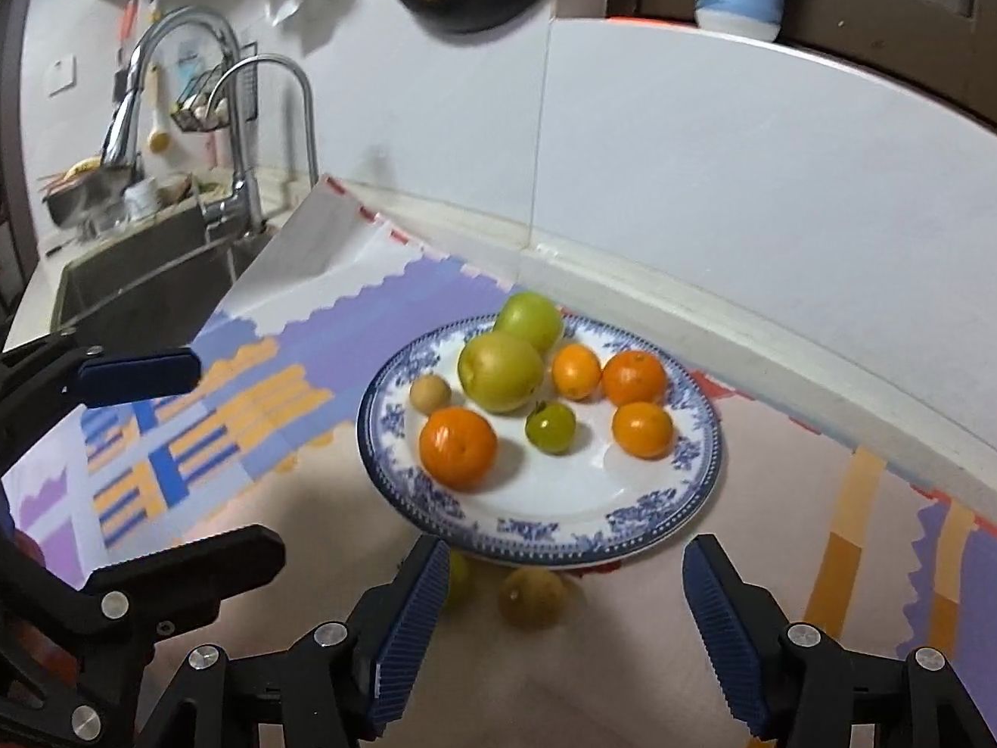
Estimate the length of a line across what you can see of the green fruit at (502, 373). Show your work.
Real span ≈ 4.9 cm
Endpoints: (466, 344), (530, 395)
Apparent span = √((530 − 466)² + (395 − 344)²) = 82 px
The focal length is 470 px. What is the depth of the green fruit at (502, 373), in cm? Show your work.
Distance = focal length × real span / apparent span = 470 × 4.9 / 82 = 28.1 cm
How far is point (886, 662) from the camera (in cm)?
6.4
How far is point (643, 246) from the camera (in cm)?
33.0
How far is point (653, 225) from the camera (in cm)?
31.6
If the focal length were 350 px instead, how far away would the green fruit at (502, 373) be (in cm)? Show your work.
Distance = focal length × real span / apparent span = 350 × 4.9 / 82 = 20.9 cm
